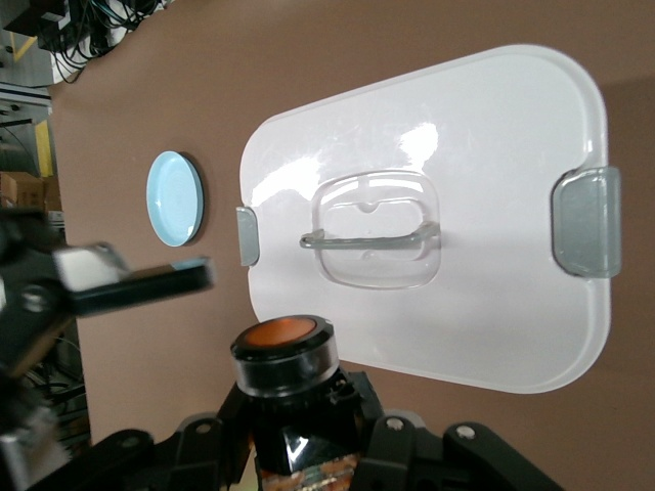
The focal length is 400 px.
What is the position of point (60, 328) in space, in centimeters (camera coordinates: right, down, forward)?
(-14.2, 4.3, 20.8)

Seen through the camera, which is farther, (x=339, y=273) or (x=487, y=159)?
(x=339, y=273)

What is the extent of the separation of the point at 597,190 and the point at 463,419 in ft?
1.078

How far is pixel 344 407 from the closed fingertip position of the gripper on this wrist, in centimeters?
4.4

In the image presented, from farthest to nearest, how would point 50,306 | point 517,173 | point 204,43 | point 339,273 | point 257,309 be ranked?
point 204,43, point 257,309, point 339,273, point 517,173, point 50,306

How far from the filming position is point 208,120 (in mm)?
702

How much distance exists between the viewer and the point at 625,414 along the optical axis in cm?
36.0

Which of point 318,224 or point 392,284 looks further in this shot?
point 318,224

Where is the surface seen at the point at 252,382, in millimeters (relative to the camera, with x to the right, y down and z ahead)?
(-24, 41, 121)

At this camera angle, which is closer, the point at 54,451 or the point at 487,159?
the point at 54,451

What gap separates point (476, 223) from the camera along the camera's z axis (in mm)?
274

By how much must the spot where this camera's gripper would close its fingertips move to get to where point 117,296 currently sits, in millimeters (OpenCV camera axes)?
(-104, -33, 49)

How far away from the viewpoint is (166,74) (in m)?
0.770

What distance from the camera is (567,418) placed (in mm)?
390

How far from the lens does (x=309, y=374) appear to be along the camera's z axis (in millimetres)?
120

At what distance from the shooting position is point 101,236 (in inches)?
40.88

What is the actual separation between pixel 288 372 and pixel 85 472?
0.055 metres

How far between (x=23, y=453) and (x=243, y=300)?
1.647 feet

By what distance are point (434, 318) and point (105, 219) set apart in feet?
3.187

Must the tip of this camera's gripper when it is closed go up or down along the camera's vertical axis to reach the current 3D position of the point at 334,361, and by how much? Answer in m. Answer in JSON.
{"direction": "up", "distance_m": 0.022}

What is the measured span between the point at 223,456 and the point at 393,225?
239 mm

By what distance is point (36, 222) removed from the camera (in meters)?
0.225

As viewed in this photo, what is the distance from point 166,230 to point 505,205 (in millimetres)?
711

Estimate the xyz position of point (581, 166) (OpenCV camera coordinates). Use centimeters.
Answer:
(15.0, -4.8, 23.3)

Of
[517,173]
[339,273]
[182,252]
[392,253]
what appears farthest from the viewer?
[182,252]

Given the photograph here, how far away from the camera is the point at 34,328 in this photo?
7.78 inches

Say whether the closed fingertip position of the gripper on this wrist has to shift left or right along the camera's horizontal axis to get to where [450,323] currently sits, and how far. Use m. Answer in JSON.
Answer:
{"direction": "right", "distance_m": 0.101}
